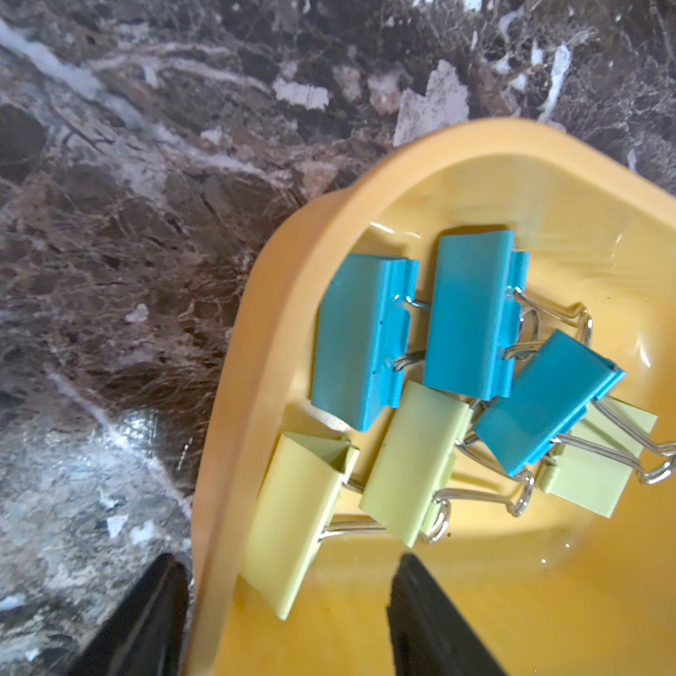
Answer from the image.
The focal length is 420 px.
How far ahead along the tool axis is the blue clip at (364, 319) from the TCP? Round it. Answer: About 6 cm, forward only.
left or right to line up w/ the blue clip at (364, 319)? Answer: It's right for the blue clip at (364, 319).
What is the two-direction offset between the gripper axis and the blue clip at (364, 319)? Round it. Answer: The gripper should go 2 cm to the right and 3 cm up.
